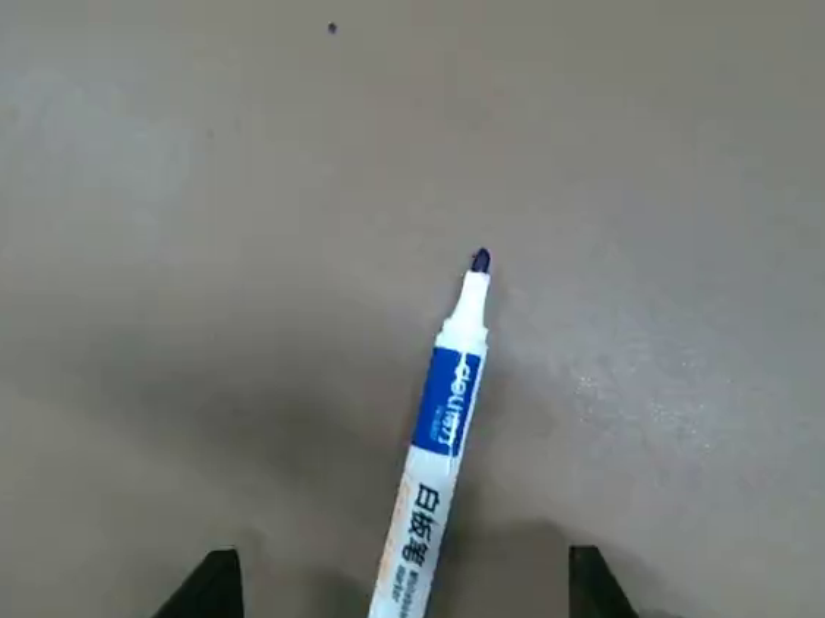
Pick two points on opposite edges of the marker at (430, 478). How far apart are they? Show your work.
Real size ≈ 1.4 cm
Edges: (404, 472), (455, 485)
Size in the image = √((455 - 404)² + (485 - 472)²) = 53 px
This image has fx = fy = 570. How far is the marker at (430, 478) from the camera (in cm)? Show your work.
Depth = focal length × real size / size in the image = 570 × 1.4 / 53 = 15.1 cm
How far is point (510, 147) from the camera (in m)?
0.168
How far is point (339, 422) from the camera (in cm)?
16.8
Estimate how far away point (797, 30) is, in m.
0.164
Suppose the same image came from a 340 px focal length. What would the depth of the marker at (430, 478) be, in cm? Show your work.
Depth = focal length × real size / size in the image = 340 × 1.4 / 53 = 9.0 cm
